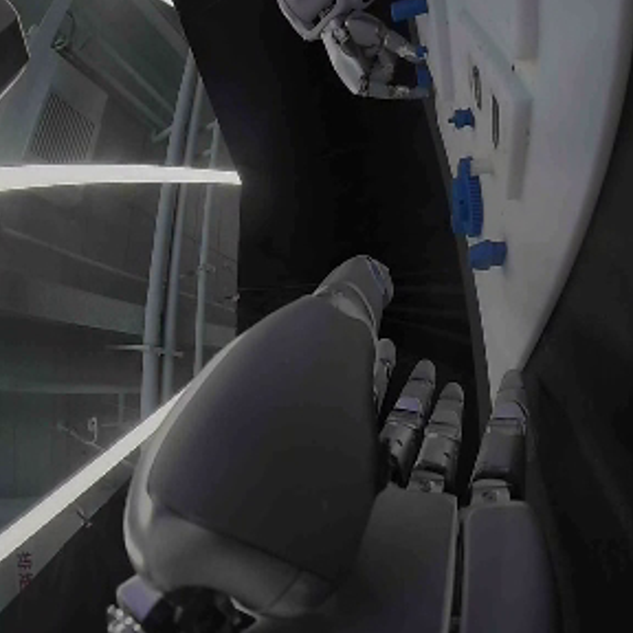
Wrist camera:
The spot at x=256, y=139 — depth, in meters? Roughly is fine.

1.40 meters

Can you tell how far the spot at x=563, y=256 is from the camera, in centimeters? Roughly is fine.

8 centimeters

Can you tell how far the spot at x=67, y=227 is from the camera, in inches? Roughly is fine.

66 inches

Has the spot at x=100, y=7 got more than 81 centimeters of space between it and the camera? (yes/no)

Yes

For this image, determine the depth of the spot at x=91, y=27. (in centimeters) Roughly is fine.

166 centimeters

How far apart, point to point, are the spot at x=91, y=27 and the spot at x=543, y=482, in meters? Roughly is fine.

3.28 meters

